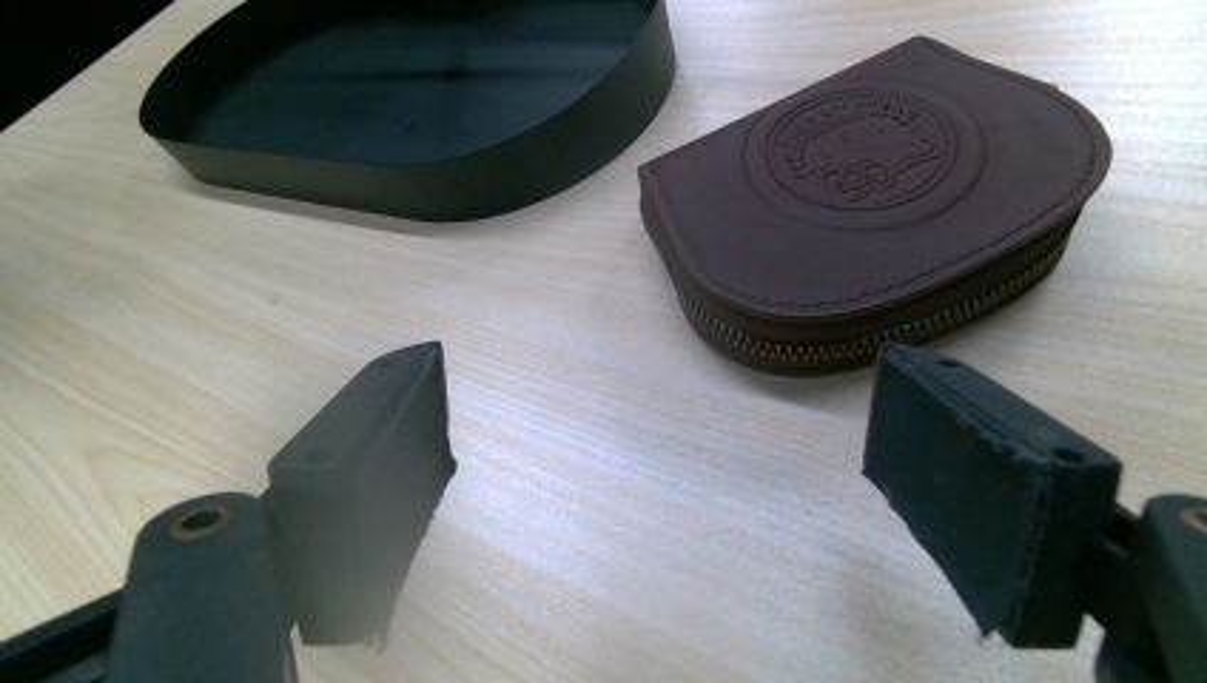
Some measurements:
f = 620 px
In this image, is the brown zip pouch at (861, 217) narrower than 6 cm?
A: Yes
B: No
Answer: B
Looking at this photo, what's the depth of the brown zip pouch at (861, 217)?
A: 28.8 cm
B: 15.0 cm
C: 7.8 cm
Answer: B
